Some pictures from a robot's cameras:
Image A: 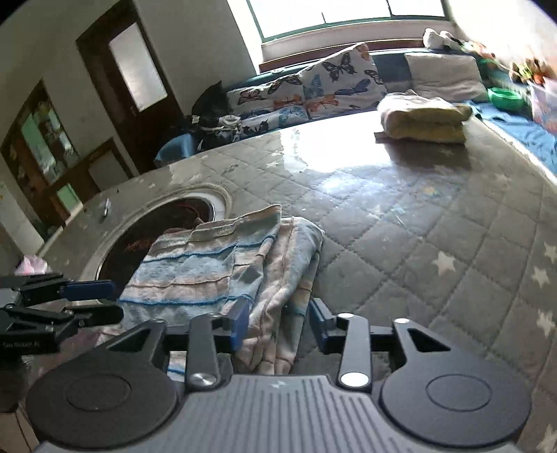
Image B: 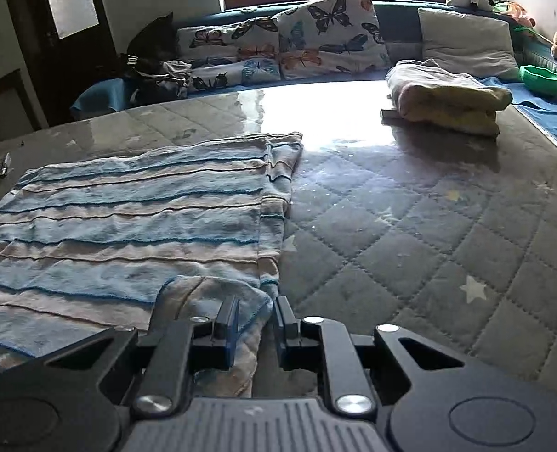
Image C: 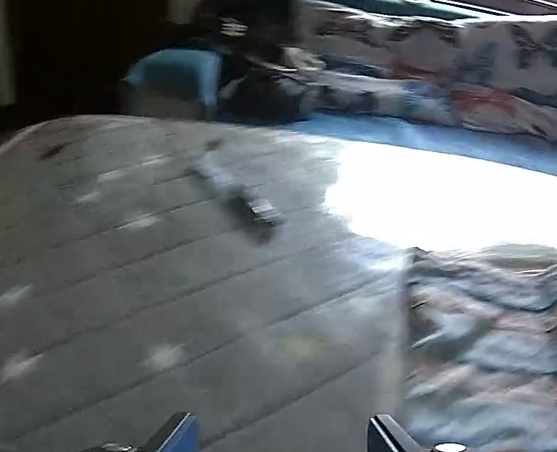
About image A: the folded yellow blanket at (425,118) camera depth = 32 cm
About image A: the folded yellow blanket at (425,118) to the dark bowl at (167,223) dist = 44 cm
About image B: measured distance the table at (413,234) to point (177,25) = 203 cm
